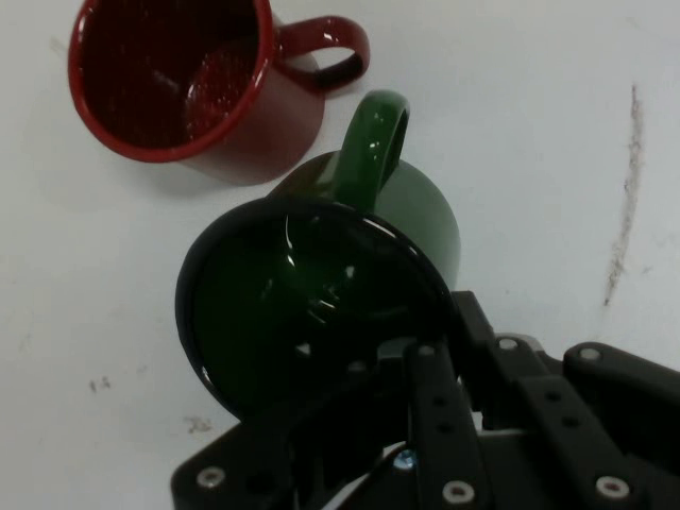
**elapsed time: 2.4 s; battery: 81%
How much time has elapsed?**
2.4 s

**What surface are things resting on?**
a white, scuffed surface

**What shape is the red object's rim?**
round

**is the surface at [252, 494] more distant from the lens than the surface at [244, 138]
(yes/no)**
no

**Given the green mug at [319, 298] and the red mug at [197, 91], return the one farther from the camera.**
Of the green mug at [319, 298] and the red mug at [197, 91], the one with the larger depth is the red mug.

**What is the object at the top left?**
a red mug

